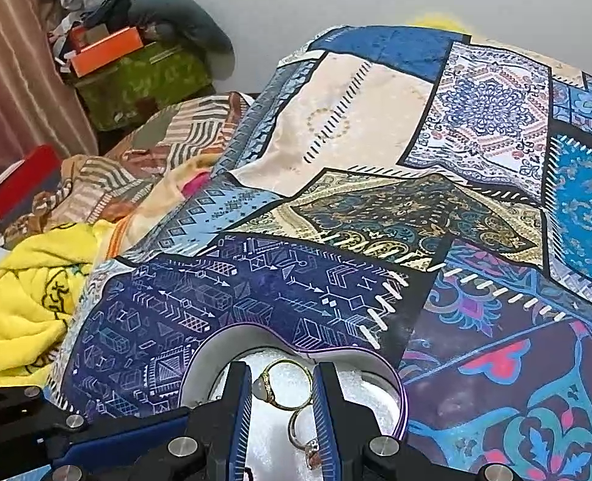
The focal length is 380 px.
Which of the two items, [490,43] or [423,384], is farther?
[490,43]

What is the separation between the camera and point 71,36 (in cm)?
124.8

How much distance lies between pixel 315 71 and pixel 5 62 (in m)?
1.608

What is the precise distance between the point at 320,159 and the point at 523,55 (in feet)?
1.347

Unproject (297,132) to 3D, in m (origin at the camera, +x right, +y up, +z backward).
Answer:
(0.002, 0.134, -0.458)

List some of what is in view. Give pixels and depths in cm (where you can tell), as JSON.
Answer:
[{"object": "yellow blanket", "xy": [25, 300], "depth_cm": 37.2}, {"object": "pale stone", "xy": [262, 390], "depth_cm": 16.2}, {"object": "pink stone", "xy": [314, 453]}]

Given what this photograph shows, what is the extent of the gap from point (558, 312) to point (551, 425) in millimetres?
72

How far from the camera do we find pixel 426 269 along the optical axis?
0.208 m

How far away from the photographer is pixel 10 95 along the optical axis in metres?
1.265

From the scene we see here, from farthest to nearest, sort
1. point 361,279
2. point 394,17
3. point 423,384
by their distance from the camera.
point 394,17
point 361,279
point 423,384

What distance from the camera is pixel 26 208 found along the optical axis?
900 millimetres

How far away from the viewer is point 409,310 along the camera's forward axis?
0.608ft

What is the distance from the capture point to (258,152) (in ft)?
1.468

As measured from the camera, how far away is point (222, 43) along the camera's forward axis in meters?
1.460

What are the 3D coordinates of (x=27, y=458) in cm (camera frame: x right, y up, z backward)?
(-9.5, -7.5, -9.2)

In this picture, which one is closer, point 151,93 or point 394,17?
point 394,17

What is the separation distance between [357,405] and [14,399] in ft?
0.419

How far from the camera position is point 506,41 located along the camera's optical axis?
96.9 centimetres
